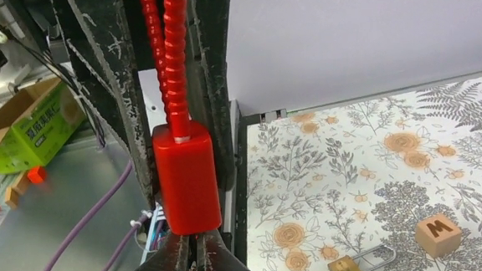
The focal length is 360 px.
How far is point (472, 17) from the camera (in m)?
0.584
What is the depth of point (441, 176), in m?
0.453
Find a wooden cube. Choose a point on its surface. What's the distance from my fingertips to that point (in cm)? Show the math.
Where the fingertips would meet: at (193, 225), depth ≈ 14.9 cm
Wooden cube: at (437, 230), depth ≈ 37.3 cm
Ahead = object depth − fingertip depth = 37.3 − 14.9 = 22.4 cm
Right of the fingertips ≈ 25.2 cm
Down from the fingertips ≈ 3.4 cm
Total distance = √(ahead² + right² + down²) = √(22.4² + 25.2² + 3.4²) = 33.9 cm
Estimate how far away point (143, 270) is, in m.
0.091
